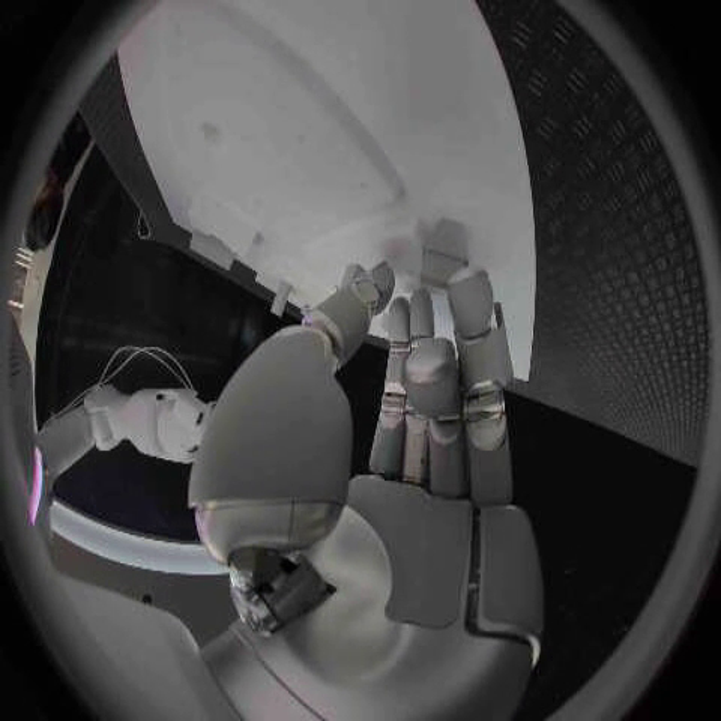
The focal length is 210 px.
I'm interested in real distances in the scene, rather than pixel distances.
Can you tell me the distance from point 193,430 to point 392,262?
1.047ft

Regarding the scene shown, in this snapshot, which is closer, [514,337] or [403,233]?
[403,233]

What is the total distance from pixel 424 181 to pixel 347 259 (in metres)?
0.090

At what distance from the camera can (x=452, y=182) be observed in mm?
63

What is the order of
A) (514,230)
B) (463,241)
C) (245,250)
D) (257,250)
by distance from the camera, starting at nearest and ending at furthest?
(514,230) → (463,241) → (245,250) → (257,250)

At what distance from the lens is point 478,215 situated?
2.74 inches

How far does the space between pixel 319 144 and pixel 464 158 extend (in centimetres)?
5.5

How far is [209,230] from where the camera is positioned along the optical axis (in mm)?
170

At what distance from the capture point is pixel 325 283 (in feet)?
0.714

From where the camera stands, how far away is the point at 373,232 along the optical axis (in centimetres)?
11.1

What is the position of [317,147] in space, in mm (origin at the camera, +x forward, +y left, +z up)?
(62, 18, 68)

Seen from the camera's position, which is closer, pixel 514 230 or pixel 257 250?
pixel 514 230

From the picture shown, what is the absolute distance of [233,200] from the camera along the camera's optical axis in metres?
0.120

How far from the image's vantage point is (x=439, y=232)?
9.0cm

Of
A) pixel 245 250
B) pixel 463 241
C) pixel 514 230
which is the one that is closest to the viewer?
pixel 514 230

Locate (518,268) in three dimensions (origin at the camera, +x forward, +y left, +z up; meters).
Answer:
(0.080, -0.079, 0.038)

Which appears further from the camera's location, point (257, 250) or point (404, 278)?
point (257, 250)

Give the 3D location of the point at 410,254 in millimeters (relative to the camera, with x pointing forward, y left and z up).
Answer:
(115, -30, 52)

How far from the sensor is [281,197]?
0.100 metres

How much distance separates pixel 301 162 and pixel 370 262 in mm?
79

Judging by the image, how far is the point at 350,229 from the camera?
4.58 inches

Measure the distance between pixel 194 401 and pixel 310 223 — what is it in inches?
11.30

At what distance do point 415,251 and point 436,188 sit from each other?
42 millimetres
